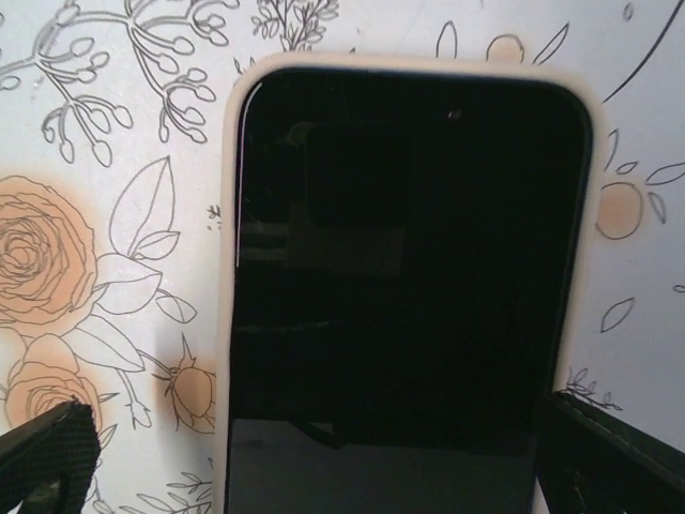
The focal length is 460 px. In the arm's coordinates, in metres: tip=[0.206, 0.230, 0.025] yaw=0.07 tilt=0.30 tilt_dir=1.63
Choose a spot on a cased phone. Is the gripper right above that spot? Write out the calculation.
Cased phone: pixel (402, 289)
Spot straight below the gripper: (318, 398)
Error right in the image ≈ 0.019 m
Error up in the image ≈ 0.026 m
Image right, in the arm's axes = (cos(yaw), sin(yaw)) = (cos(0.07), sin(0.07)) = (0.998, 0.070)
Image up, in the arm's axes = (-sin(yaw), cos(yaw)) = (-0.070, 0.998)
Move = error right * image right + error up * image up = 0.019 * (0.998, 0.070) + 0.026 * (-0.070, 0.998) = (0.017, 0.027) m
Target = tip + move = (0.206, 0.230) + (0.017, 0.027) = (0.223, 0.257) m
Length of the move = sqrt(0.017^2 + 0.027^2) = 0.032 m
Lined up (within 0.02 m)? 0.032 >= 0.02, so no
